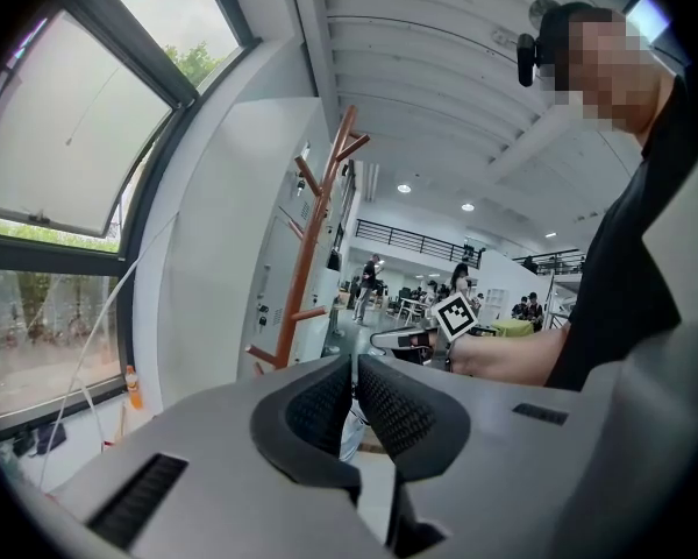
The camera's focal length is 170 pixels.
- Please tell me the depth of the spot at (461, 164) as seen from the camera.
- 1.71 m
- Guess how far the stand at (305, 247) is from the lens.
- 0.39 m
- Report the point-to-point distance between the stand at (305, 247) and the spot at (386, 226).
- 4.50 m
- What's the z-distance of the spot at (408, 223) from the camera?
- 4.47 m
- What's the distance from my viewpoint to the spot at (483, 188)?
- 1.79 m
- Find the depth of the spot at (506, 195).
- 1.73 m
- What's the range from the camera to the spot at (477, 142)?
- 1.35 m
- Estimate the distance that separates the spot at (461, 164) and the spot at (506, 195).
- 0.79 m
